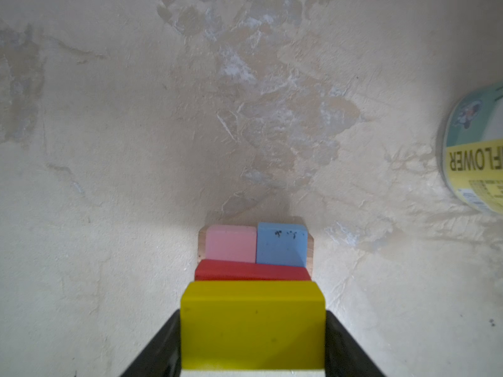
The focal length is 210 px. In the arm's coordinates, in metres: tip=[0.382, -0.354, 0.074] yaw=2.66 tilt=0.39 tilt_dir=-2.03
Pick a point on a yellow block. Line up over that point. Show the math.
Yellow block: at (252, 330)
Where the gripper would land: (252, 304)
Error right in the picture ≈ 0.000 m
Error up in the picture ≈ -0.007 m
Picture right, in the arm's axes = (cos(yaw), sin(yaw)) = (cos(2.66), sin(2.66)) = (-0.886, 0.463)
Picture up, in the arm's axes = (-sin(yaw), cos(yaw)) = (-0.463, -0.886)
Move = error right * picture right + error up * picture up = 0.000 * (-0.886, 0.463) + (-0.007) * (-0.463, -0.886) = (0.003, 0.006) m
Goal = tip + move = (0.382, -0.354) + (0.003, 0.006) = (0.385, -0.348) m
Distance to move = sqrt(0.003^2 + 0.006^2) = 0.007 m
Lined up to begin with (within 0.02 m)? 0.007 < 0.02, so yes
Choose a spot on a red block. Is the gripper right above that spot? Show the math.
Red block: at (251, 273)
Where the gripper would land: (252, 304)
Error right in the picture ≈ -0.001 m
Error up in the picture ≈ 0.005 m
Picture right, in the arm's axes = (cos(yaw), sin(yaw)) = (cos(2.66), sin(2.66)) = (-0.886, 0.463)
Picture up, in the arm's axes = (-sin(yaw), cos(yaw)) = (-0.463, -0.886)
Move = error right * picture right + error up * picture up = -0.001 * (-0.886, 0.463) + 0.005 * (-0.463, -0.886) = (-0.001, -0.005) m
Goal = tip + move = (0.382, -0.354) + (-0.001, -0.005) = (0.381, -0.359) m
Distance to move = sqrt((-0.001)^2 + (-0.005)^2) = 0.005 m
Lined up (within 0.02 m)? 0.005 < 0.02, so yes
